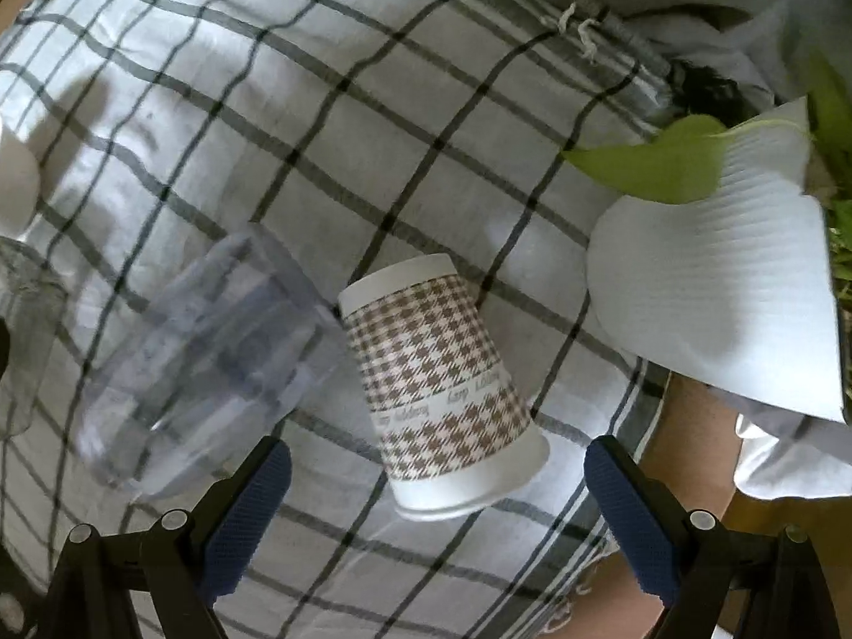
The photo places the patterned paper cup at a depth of 13.1 centimeters.
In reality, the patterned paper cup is 5.4 centimeters wide.
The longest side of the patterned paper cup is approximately 9.5 centimeters.
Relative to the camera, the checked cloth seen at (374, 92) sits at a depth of 17.9 centimeters.
